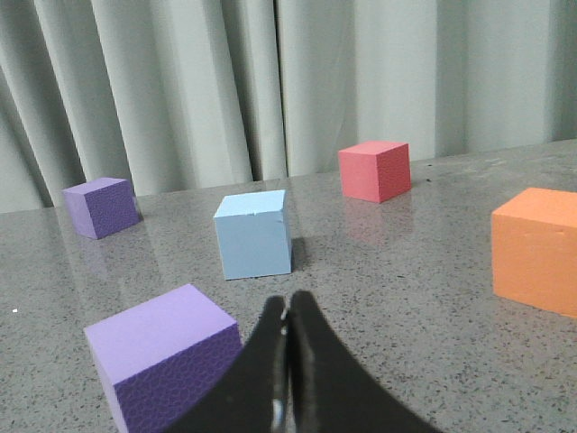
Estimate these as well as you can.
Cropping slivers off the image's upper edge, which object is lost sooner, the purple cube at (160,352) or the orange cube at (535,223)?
The orange cube
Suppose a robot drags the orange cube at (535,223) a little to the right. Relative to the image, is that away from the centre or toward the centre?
Away from the centre
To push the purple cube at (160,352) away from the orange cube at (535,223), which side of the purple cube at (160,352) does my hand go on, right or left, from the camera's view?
Right
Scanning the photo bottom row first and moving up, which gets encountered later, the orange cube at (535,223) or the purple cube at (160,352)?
The orange cube
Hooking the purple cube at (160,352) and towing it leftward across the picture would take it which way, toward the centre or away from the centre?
Away from the centre
